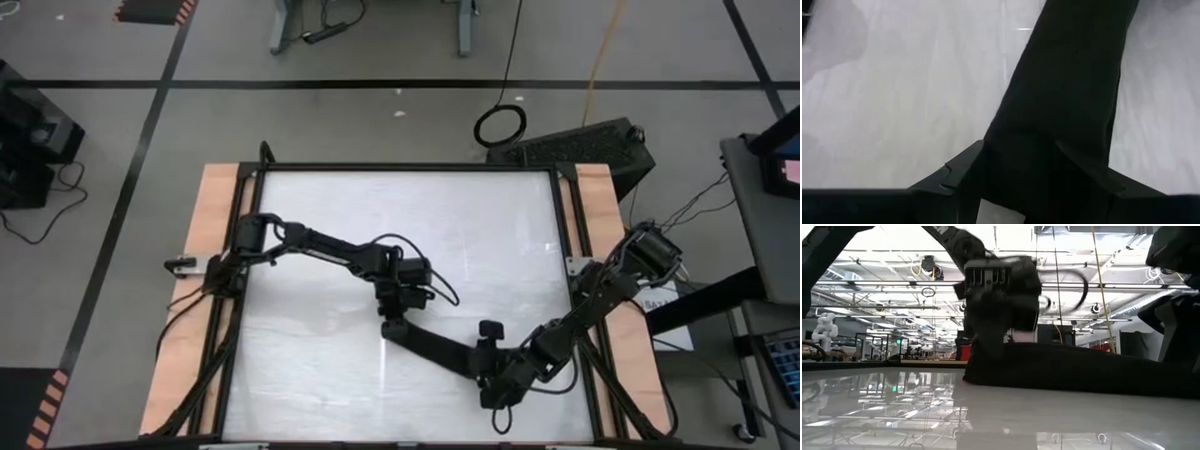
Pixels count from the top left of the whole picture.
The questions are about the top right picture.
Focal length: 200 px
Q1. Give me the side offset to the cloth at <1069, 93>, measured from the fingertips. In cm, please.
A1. Right: 3.3 cm

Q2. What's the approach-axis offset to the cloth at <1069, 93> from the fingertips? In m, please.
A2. 0.029 m

